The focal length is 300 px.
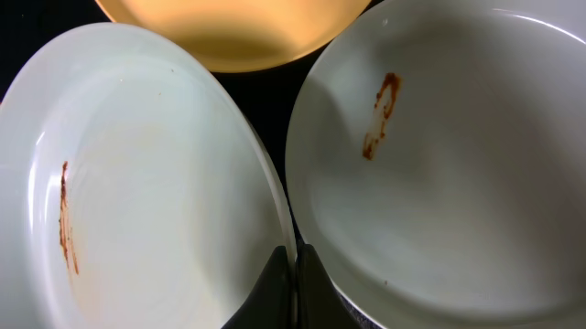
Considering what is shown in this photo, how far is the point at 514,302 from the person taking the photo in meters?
0.139

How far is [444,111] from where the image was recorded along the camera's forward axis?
6.06 inches

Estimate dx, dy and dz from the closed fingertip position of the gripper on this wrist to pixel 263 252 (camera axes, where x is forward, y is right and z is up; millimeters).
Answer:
(16, -10, 1)

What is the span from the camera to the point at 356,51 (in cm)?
15.7

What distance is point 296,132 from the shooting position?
0.501 ft

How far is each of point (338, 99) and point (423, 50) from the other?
0.052 m

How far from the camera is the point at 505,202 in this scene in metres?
0.146

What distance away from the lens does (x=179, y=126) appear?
0.399 ft

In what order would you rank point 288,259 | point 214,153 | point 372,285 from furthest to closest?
point 372,285
point 214,153
point 288,259

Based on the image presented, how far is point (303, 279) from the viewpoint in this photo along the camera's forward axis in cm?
7.1

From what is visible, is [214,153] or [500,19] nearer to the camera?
[214,153]

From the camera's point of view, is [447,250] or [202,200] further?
[447,250]

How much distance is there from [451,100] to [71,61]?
0.183 m

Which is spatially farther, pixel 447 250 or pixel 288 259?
pixel 447 250

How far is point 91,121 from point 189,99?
5.5 centimetres

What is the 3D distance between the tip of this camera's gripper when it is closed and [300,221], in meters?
0.053

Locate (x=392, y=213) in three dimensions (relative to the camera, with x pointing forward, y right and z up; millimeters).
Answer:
(151, 52, -26)

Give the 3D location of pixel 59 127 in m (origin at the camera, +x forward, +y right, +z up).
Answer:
(0.144, -0.113, 0.018)

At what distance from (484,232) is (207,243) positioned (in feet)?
0.435

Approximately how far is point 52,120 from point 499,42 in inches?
8.99

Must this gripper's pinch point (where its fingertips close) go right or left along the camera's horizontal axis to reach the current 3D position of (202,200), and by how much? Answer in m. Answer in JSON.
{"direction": "left", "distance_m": 0.035}

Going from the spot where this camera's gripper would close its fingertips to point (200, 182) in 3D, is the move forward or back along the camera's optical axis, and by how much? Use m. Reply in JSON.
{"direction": "forward", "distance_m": 0.026}

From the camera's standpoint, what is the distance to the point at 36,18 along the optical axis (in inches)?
7.18

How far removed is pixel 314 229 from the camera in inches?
5.89

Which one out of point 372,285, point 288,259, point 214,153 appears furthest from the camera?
point 372,285

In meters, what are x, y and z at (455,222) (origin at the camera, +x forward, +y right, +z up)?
(0.148, 0.083, -0.030)

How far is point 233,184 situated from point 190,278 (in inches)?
1.74
